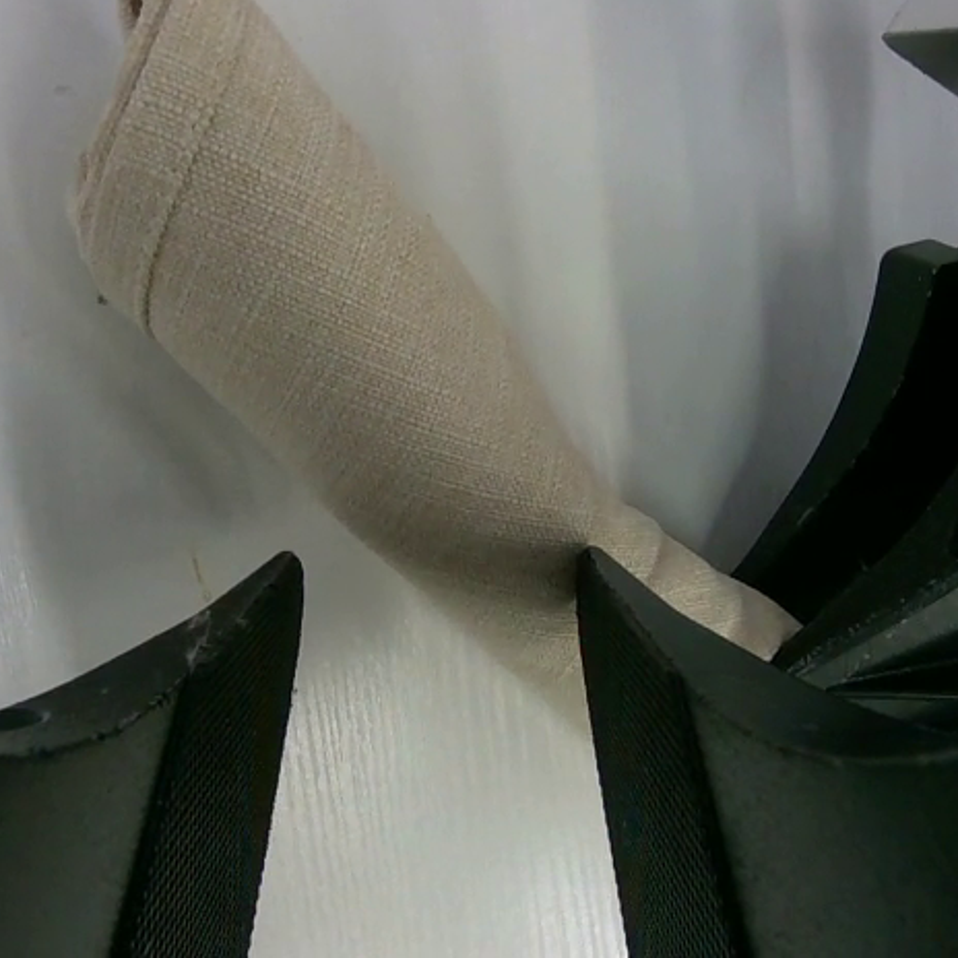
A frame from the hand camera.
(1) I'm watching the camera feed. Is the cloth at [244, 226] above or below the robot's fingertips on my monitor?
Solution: above
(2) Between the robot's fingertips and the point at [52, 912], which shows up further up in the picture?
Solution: the robot's fingertips
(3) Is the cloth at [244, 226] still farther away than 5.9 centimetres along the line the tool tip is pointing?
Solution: no
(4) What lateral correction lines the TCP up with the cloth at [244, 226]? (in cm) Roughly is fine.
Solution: 3 centimetres to the left
